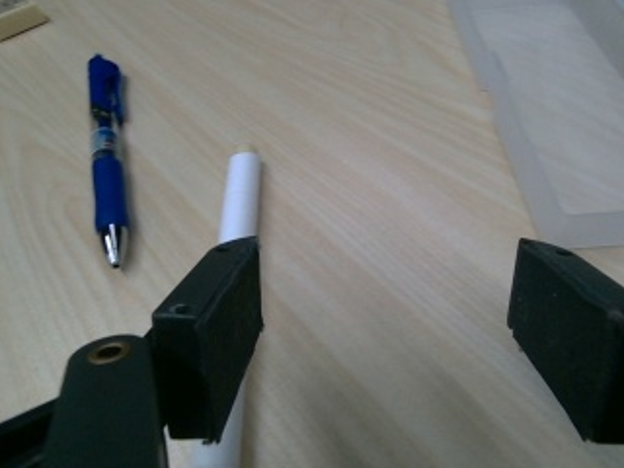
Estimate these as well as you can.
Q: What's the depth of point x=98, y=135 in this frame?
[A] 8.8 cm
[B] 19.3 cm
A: B
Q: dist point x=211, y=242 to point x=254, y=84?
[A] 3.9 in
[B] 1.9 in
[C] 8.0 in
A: A
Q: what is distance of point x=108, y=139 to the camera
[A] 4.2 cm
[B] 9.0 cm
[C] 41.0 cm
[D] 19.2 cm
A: D
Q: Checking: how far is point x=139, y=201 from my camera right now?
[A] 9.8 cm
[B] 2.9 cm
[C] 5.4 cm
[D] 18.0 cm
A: D
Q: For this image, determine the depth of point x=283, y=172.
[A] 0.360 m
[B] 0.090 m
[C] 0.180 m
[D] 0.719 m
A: C
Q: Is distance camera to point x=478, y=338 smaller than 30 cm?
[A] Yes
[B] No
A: A
